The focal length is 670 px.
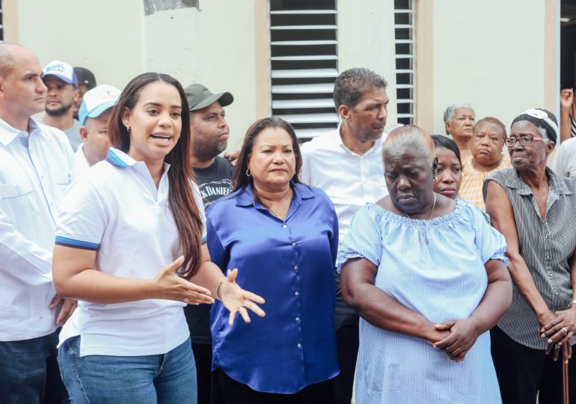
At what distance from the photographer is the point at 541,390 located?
3730 millimetres

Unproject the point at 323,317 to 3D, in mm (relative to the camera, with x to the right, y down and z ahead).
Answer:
(177, 575, 3314)

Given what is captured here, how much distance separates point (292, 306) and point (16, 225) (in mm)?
1347

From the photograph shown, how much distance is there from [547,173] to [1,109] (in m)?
2.98

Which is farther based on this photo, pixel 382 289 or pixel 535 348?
pixel 535 348

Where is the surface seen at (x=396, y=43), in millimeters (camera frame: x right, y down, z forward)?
(1108, -1630, 6832)

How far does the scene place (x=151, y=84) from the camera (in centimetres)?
272

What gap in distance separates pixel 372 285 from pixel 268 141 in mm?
985

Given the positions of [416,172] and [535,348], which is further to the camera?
[535,348]

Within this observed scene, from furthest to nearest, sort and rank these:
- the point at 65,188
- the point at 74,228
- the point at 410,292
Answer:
the point at 65,188 > the point at 410,292 > the point at 74,228

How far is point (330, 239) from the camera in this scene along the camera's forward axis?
350 centimetres

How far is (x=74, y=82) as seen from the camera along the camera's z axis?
5.48m

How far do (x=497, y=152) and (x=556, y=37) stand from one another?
2249 millimetres

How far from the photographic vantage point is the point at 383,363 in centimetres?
293

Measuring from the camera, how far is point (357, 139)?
4.10 m

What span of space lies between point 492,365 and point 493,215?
1.01 m

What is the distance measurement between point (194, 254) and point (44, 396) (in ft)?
3.93

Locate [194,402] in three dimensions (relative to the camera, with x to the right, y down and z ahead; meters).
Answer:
(-0.39, 0.84, 2.79)

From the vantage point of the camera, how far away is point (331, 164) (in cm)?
409

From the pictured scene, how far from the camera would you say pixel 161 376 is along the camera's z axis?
8.73 feet

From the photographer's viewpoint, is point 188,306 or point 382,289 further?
point 188,306

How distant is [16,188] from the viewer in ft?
10.1

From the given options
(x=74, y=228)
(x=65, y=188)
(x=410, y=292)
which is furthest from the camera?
(x=65, y=188)
